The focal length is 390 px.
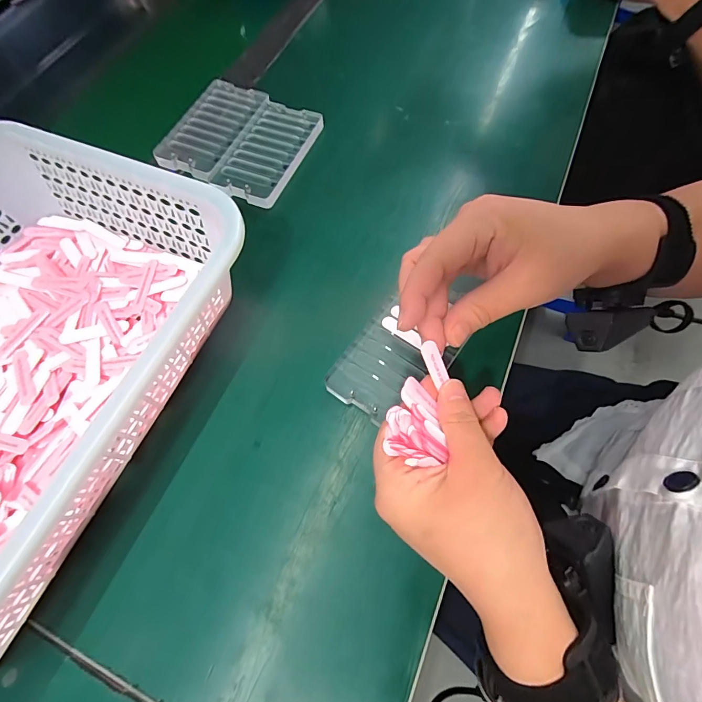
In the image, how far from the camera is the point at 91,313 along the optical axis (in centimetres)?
30.8

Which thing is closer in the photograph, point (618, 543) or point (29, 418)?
point (618, 543)

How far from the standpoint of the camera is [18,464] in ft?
0.85

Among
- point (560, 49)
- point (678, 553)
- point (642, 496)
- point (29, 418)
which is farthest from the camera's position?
point (560, 49)

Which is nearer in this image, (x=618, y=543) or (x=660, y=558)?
(x=660, y=558)

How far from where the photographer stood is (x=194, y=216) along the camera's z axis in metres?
0.28

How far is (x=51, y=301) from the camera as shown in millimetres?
313

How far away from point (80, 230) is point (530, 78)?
1.491 feet

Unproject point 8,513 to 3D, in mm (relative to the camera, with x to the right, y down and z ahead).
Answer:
(-220, 105, 251)

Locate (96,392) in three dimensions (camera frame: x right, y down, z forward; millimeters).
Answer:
(-184, 30, 282)

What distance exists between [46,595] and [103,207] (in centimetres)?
28.2

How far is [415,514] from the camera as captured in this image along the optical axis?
0.20 metres

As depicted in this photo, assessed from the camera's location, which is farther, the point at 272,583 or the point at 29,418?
the point at 29,418

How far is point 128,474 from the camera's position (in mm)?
275

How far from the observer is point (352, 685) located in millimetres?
214

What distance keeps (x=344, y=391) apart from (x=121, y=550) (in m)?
0.18

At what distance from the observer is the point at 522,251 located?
0.21 metres

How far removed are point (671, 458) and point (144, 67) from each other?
1.35 m

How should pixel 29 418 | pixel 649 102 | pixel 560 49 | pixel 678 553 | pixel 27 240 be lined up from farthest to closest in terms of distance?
pixel 649 102, pixel 560 49, pixel 27 240, pixel 29 418, pixel 678 553

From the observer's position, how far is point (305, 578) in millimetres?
236

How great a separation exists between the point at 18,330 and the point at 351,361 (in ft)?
0.86

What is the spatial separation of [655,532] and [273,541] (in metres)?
0.21

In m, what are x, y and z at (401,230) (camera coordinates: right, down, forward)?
(0.043, -0.104, 0.337)
